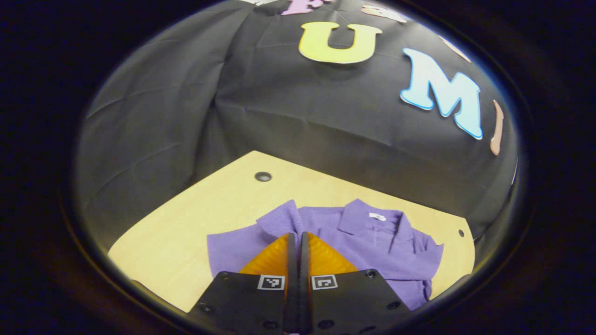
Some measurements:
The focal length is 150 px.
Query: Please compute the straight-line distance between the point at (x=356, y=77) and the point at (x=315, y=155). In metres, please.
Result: 0.371 m
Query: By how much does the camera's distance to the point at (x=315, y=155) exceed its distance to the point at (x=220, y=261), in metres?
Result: 0.374 m
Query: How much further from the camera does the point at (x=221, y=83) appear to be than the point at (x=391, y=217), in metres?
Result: 0.269 m
